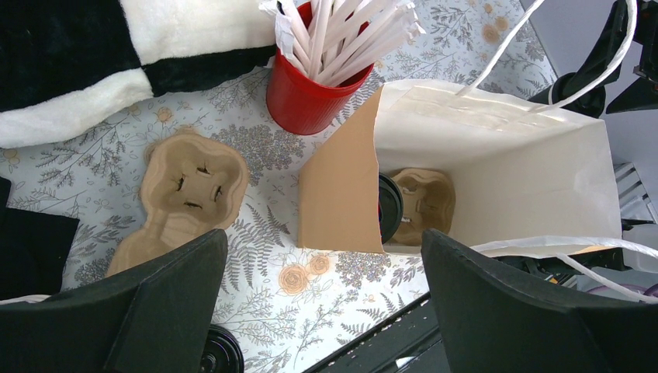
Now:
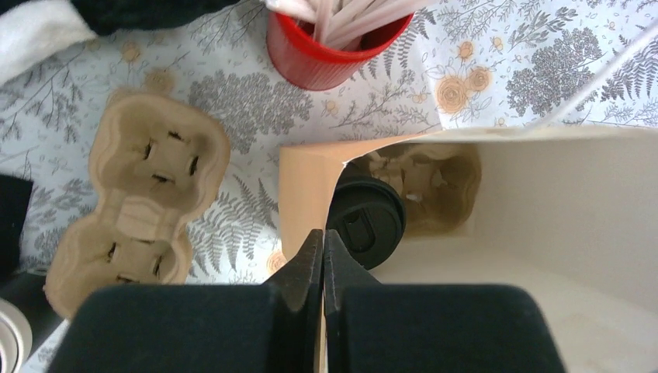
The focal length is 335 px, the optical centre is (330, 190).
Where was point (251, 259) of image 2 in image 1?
[264, 275]
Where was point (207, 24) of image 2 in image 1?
[222, 93]
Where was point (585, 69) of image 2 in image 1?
hidden
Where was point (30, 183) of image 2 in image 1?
[77, 220]
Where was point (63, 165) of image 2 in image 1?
[105, 205]
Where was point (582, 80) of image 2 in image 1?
hidden
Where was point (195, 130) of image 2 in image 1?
[222, 161]
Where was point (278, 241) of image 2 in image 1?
[288, 257]
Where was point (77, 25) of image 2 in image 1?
[144, 87]
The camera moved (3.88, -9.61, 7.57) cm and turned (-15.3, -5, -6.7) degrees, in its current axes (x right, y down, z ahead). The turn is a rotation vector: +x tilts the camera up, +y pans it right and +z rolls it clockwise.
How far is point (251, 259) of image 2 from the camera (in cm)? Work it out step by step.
In image 1: (264, 275)
Lens distortion: small
Corrected for the turn = (264, 275) rotated by (15.3, 5, 6.7) degrees = (292, 177)
Parallax in y = 177 - 259 = -82 px
Pixels from centre = 177 - 190 = -13 px
Depth = (focal length * move down - pixels from centre * move ahead) / parallax = (335 * (-9.61) - (-13) * 7.57) / (-82) = (-3219.35 - (-98.41)) / (-82) = -3120.94 / (-82) = 38.1 cm
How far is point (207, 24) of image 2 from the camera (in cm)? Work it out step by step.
In image 1: (222, 93)
Lens distortion: small
Corrected for the turn = (222, 93) rotated by (15.3, 5, 6.7) degrees = (261, -23)
Parallax in x = 261 - 207 = 54 px
Pixels from centre = 261 - 330 = -69 px
Depth = (focal length * move right - pixels from centre * move ahead) / parallax = (335 * 3.88 - (-69) * 7.57) / 54 = (1299.8 - (-522.33)) / 54 = 1822.13 / 54 = 33.7 cm
